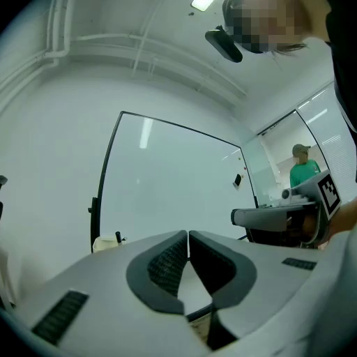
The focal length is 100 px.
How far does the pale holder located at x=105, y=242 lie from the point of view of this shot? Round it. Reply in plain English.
Along the camera's viewing axis, the pale holder located at x=105, y=242 is 0.30 m out.
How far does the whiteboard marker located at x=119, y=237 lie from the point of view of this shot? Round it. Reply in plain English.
Along the camera's viewing axis, the whiteboard marker located at x=119, y=237 is 0.28 m out.
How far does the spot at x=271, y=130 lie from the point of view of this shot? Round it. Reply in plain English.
Along the camera's viewing axis, the spot at x=271, y=130 is 2.58 m out.
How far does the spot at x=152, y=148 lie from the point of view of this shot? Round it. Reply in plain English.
Along the camera's viewing axis, the spot at x=152, y=148 is 0.57 m out.
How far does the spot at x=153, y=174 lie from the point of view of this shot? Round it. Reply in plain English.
Along the camera's viewing axis, the spot at x=153, y=174 is 0.52 m out.
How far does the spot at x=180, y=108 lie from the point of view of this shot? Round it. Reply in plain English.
Along the camera's viewing axis, the spot at x=180, y=108 is 1.31 m out.
